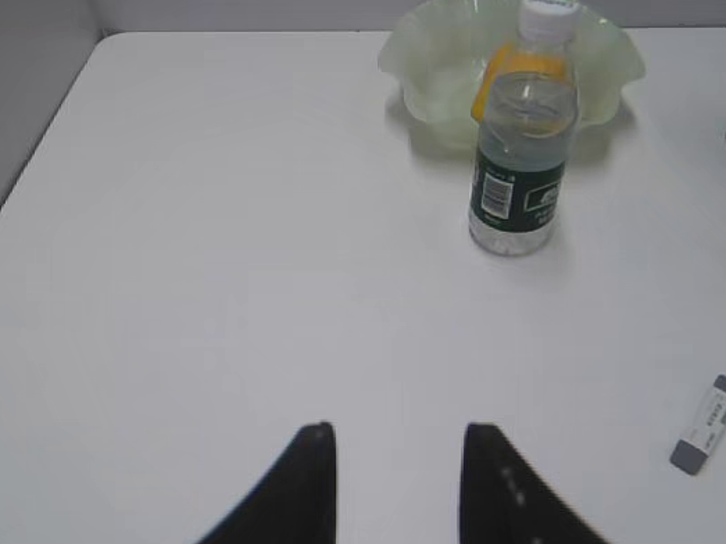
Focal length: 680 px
Q1. In the tool frame, what's the up-or-down component of the offset to the bottle at <530, 113> from the tool axis (mm)?
A1. up 30

Q2. Is the bottle at <530, 113> left or right of the robot hand?
A2. right

Q3. distance from camera to the bottle at <530, 113> (mm)?
A3. 398

